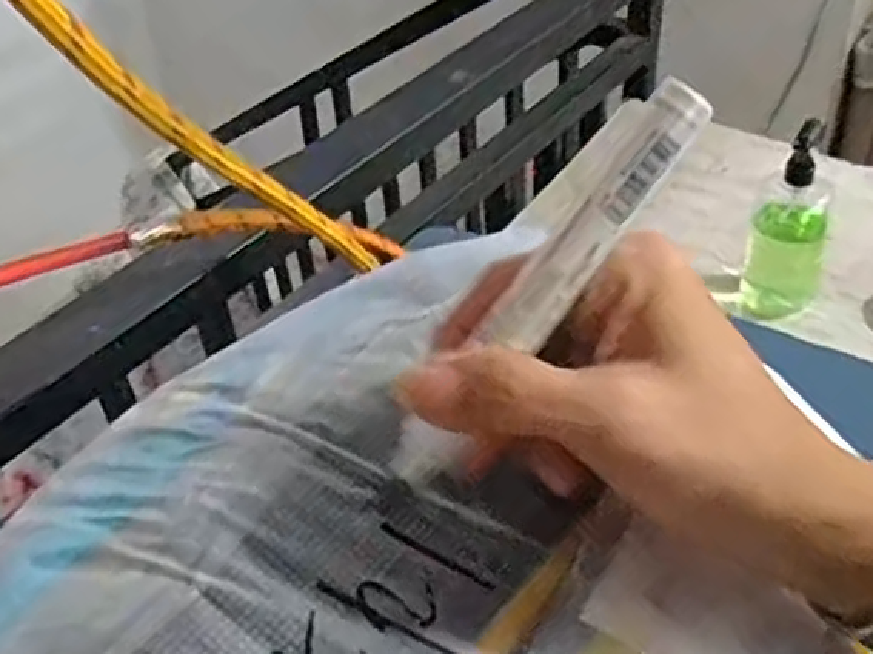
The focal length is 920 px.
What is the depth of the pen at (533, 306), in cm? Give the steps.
Opposite edges: (695, 92), (403, 480)
True size parallel to the image plane ≈ 12.6 cm
Size in the image = √((695 - 403)² + (480 - 92)²) = 486 px
Distance from the camera = focal length × true size / size in the image = 920 × 12.6 / 486 = 23.9 cm
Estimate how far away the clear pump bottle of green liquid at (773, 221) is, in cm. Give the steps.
Opposite edges: (820, 120), (732, 312)
True size parallel to the image plane ≈ 20.5 cm
Size in the image = √((820 - 732)² + (312 - 120)²) = 211 px
Distance from the camera = focal length × true size / size in the image = 920 × 20.5 / 211 = 89.4 cm
